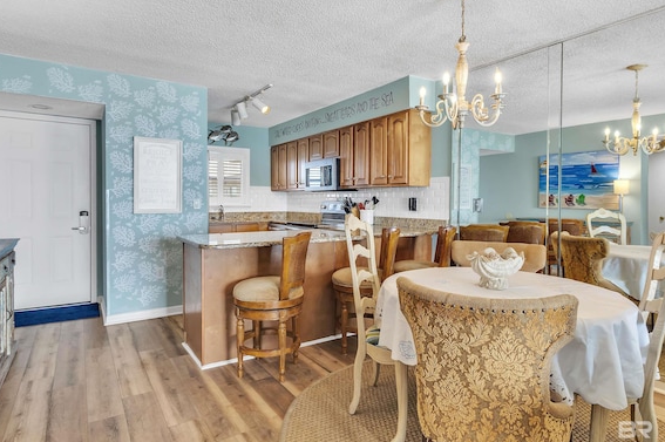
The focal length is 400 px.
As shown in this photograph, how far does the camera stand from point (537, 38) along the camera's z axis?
3174 mm

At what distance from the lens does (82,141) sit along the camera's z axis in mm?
4416

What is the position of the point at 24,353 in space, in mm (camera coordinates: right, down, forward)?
(-2435, 1046, 3047)

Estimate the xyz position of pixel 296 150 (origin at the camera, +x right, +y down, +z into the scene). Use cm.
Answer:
(-57, -110, 617)

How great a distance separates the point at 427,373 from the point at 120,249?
361 centimetres

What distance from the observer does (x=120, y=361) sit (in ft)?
9.64

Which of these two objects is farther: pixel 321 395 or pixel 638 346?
pixel 321 395

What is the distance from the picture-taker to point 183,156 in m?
4.27

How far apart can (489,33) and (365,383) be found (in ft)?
8.97

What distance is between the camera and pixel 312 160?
573 centimetres

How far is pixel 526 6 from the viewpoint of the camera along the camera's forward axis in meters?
2.64

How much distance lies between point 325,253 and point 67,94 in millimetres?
2836

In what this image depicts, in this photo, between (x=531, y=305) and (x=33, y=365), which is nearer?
(x=531, y=305)

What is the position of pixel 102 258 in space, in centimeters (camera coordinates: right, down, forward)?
(-259, 42, 437)

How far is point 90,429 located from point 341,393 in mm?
1387

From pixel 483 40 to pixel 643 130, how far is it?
52.9 inches

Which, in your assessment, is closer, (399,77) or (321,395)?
(321,395)

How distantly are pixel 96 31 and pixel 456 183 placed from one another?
347 centimetres

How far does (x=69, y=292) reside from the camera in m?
4.41

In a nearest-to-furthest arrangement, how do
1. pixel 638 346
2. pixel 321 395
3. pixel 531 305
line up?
pixel 531 305
pixel 638 346
pixel 321 395

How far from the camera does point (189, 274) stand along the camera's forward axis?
10.3 ft

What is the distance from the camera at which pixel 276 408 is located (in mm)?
2272

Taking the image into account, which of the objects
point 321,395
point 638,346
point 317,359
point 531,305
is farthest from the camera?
point 317,359
